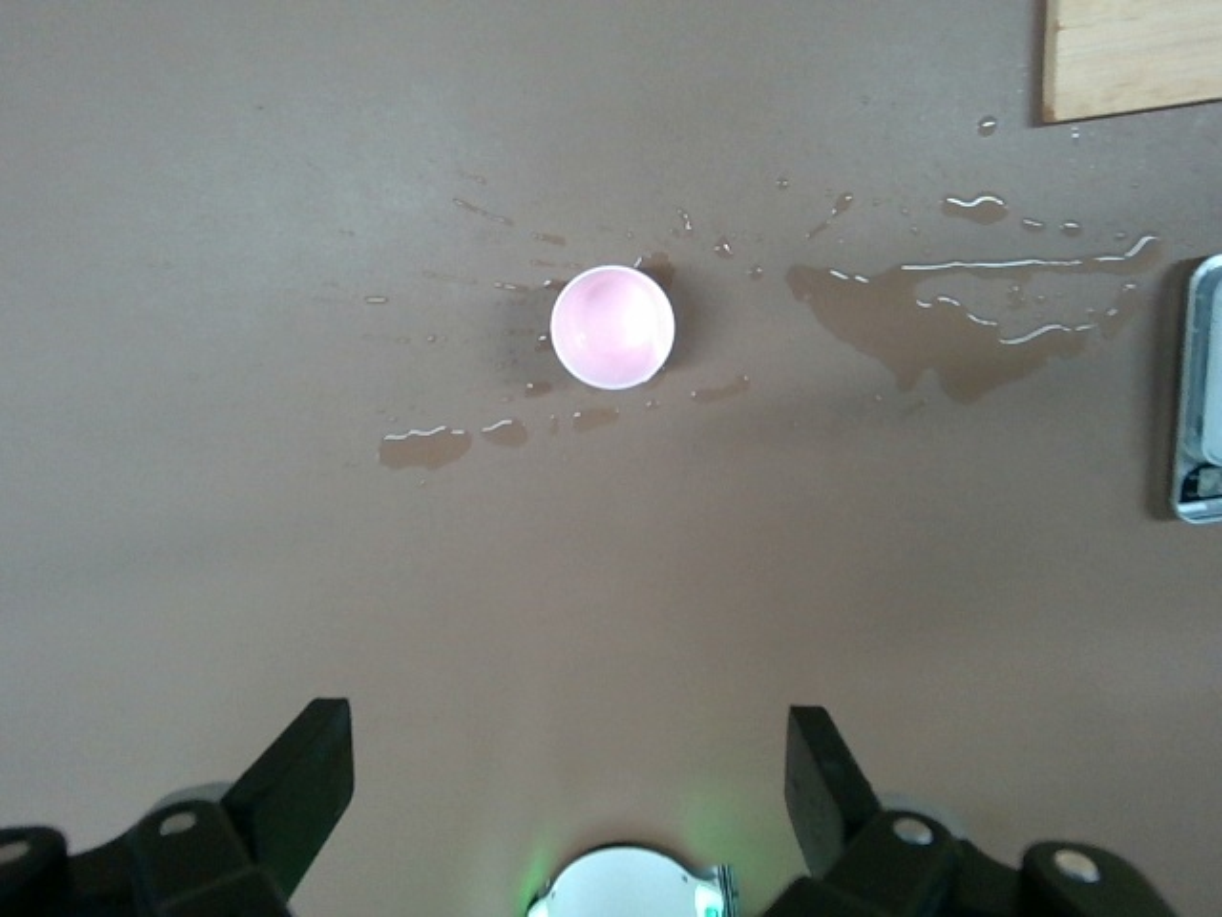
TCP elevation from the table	413 mm
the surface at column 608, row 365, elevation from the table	58 mm
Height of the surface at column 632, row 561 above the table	0 mm
